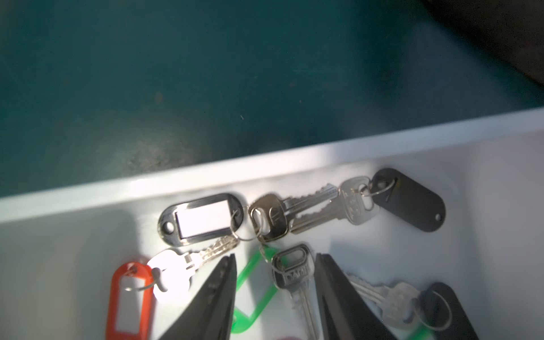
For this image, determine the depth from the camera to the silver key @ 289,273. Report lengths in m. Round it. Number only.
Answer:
0.11
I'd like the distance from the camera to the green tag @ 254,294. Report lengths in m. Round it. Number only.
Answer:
0.11
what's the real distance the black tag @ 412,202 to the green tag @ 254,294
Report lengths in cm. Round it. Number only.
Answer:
11
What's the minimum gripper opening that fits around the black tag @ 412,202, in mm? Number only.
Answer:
23
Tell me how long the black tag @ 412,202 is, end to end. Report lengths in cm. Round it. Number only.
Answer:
5
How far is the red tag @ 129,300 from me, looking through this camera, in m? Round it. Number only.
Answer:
0.10
